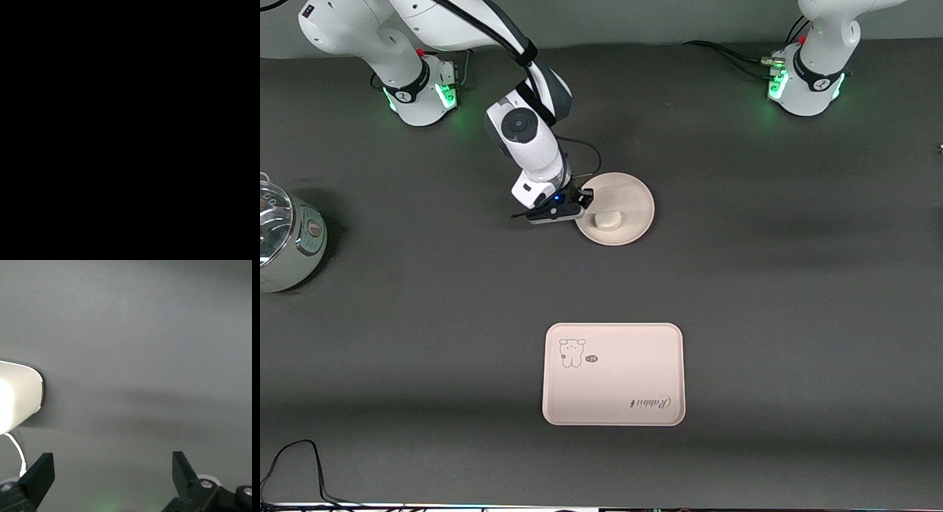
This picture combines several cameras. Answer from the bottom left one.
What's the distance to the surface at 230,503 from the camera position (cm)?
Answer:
The surface at 230,503 sits about 9.8 centimeters away.
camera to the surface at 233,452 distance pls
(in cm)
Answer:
The depth is 59.5 centimeters.
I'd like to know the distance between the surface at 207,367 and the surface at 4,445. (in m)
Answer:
Just about 0.627 meters.
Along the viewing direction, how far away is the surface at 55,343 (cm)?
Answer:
52.9 centimeters from the camera.
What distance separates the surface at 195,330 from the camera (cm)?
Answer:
Somewhere near 51.5 centimeters.
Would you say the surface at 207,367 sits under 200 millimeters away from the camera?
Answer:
Nope.
